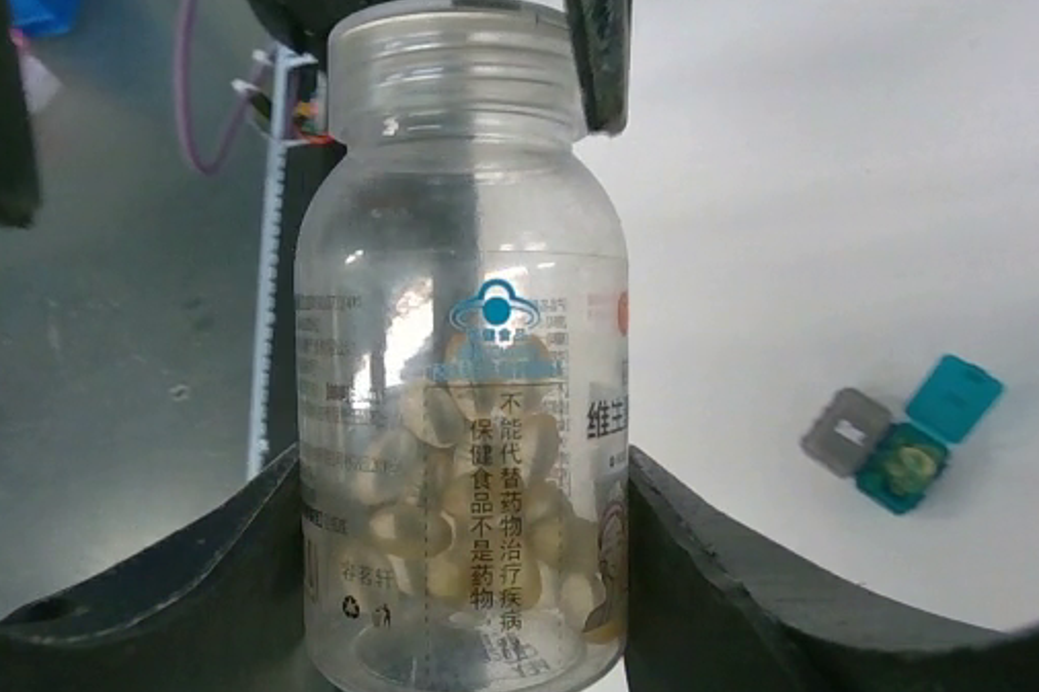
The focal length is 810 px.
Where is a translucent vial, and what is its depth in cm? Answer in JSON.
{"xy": [463, 247], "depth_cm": 10.3}
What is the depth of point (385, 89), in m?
0.106
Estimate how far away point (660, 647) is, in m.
0.110
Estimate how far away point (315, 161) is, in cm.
56.9
